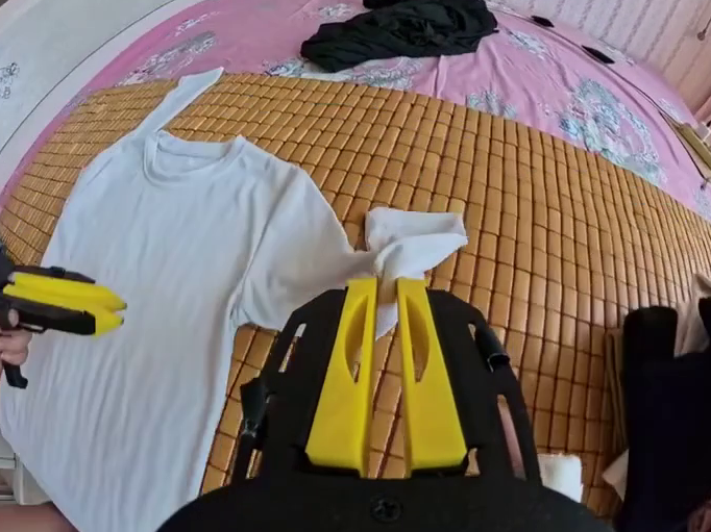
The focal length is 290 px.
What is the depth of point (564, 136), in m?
0.45
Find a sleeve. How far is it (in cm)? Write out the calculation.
Location: (301, 254)
Edge pixels: (242, 290), (337, 218)
Span in pixels = sqrt((337 - 242)^2 + (290 - 218)^2) = 119 px
Actual span ≈ 13.6 cm
Depth = focal length * actual span / span in pixels = 290 * 13.6 / 119 = 33.1 cm
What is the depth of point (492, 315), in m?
0.31
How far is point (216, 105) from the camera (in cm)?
44.0
